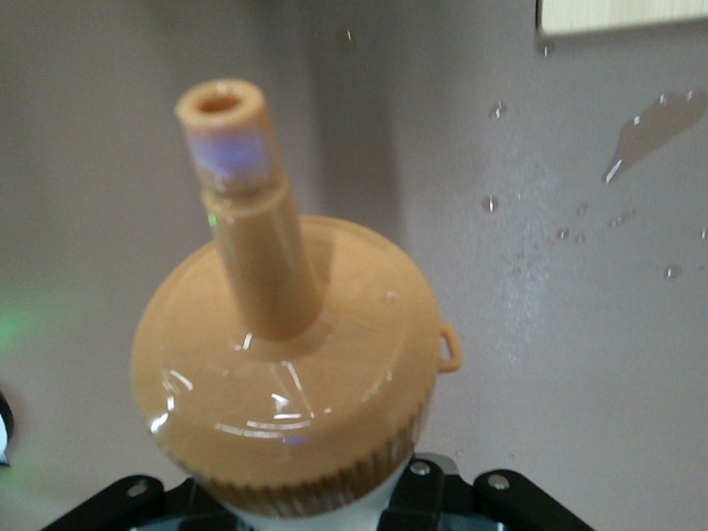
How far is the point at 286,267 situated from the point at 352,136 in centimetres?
25.5

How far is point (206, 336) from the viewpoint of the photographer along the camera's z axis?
0.083 m

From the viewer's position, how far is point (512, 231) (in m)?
0.318

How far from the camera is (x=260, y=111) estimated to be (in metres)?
0.327

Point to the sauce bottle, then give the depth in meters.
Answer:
[284,387], 0.077 meters

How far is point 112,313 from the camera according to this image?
1.440 ft

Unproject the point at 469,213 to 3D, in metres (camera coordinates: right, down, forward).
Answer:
(0.084, -0.038, 0.321)

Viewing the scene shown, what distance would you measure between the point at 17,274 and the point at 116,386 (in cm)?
15.3

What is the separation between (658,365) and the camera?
32.4 cm

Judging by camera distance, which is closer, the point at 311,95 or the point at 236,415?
the point at 236,415

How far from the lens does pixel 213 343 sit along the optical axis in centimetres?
8.2

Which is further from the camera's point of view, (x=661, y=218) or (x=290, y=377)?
(x=661, y=218)

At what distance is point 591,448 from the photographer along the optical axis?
36.1cm

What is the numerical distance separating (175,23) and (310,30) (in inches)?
4.16

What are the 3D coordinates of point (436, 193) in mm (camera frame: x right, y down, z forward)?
(60, -53, 322)

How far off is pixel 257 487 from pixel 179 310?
1.44 inches

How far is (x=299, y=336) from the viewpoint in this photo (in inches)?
3.33

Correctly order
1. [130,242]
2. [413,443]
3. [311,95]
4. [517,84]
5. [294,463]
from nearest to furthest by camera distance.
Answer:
[294,463] → [413,443] → [517,84] → [311,95] → [130,242]
